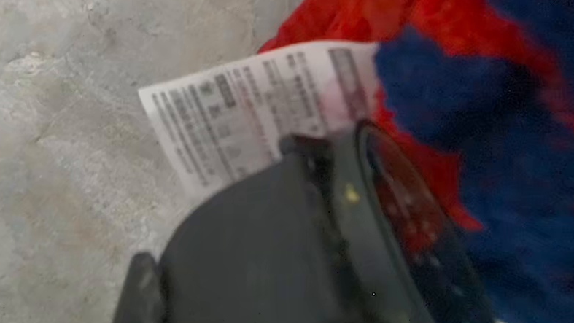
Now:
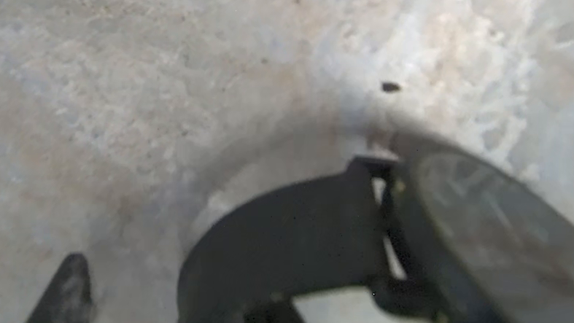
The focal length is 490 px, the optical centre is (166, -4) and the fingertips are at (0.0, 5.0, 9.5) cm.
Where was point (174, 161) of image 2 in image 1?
[146, 224]
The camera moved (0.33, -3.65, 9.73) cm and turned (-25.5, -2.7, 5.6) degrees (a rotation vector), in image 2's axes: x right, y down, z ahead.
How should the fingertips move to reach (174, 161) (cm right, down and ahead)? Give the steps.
Same point in image 1: (146, 224)
Lens distortion: small, but non-square pixels can throw off triangulation
Depth ~ 9.4 cm
Right of the camera ~ 0.2 cm
Down from the camera ~ 3.0 cm
From the fingertips = (right, down, depth) - fingertips = (0.2, 3.0, 9.4) - (0.0, 5.0, 9.5) = (0.2, -2.0, -0.1) cm
Between the fingers? no
